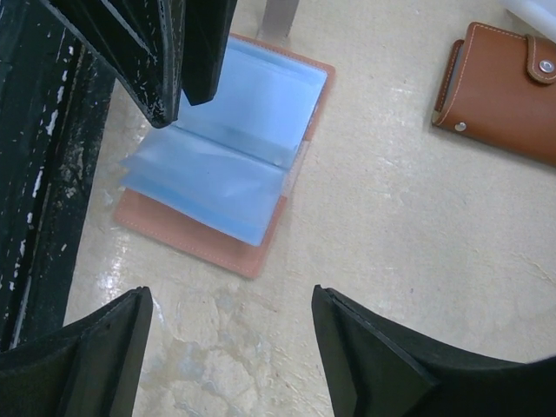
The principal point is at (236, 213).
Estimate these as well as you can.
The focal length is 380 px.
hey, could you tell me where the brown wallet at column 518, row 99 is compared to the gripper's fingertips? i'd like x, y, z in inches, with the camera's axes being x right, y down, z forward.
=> 7.4, -4.4, 4.0
